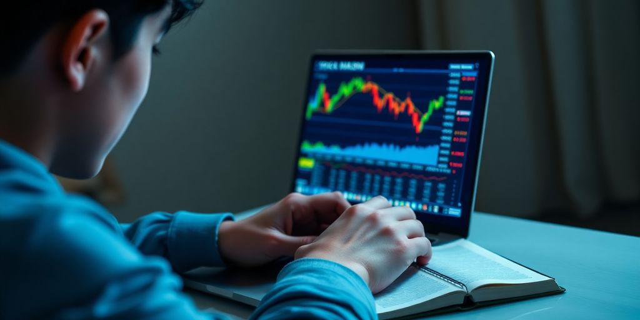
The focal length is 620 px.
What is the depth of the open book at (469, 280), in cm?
73.9
